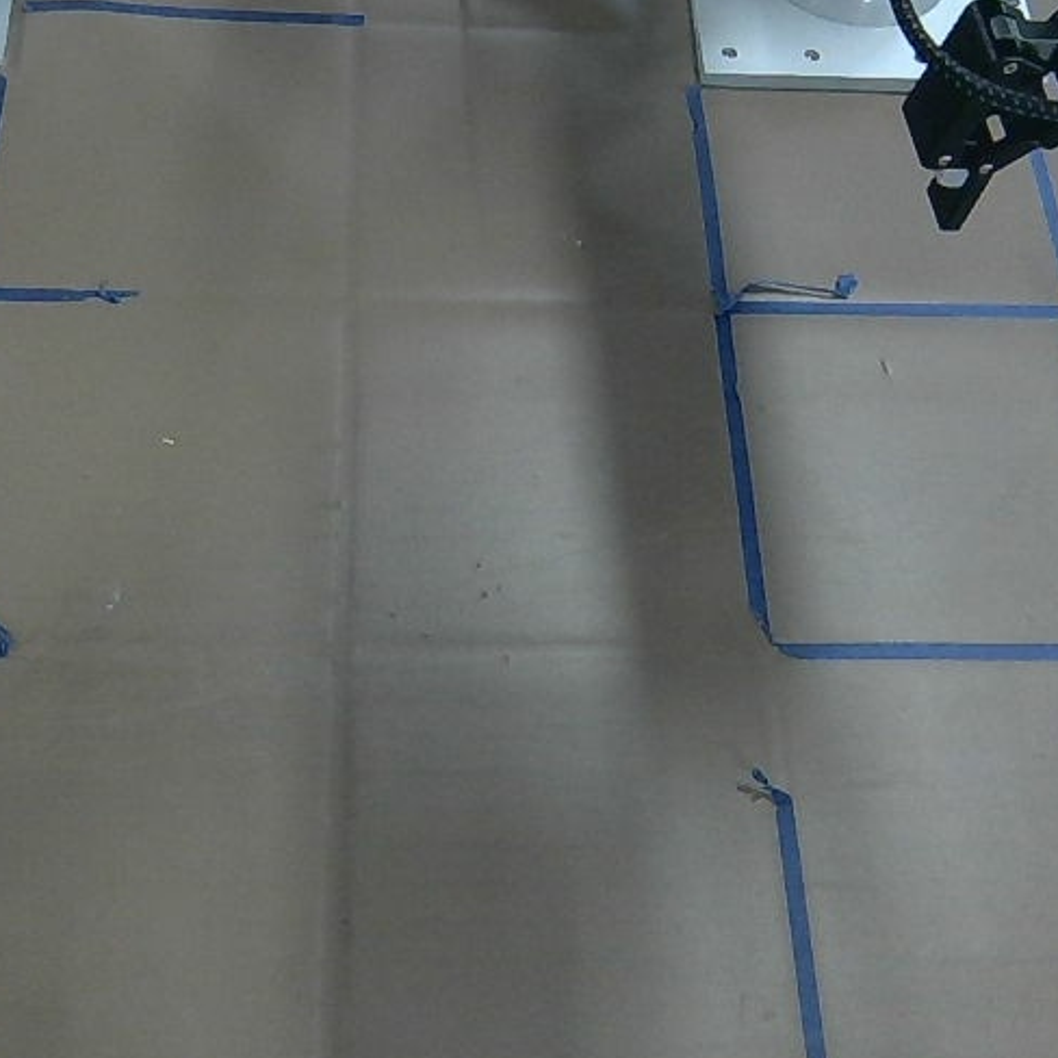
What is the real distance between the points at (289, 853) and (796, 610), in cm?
32.1
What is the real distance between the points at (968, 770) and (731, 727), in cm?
13.2
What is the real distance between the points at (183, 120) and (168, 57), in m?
0.06
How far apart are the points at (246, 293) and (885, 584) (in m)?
0.44
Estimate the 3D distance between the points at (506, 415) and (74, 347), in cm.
27.4
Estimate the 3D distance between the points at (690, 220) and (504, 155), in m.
0.14
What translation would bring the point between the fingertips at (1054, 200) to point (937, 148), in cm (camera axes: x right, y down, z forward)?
-6.5, -0.9, -6.2
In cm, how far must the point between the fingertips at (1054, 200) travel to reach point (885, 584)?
35.1
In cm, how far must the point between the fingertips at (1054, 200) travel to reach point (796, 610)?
35.2
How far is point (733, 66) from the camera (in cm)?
107.6
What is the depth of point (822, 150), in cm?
105.3
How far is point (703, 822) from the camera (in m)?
0.81
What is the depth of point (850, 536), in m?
0.91
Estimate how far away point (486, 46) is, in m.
1.09
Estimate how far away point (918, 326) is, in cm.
98.5
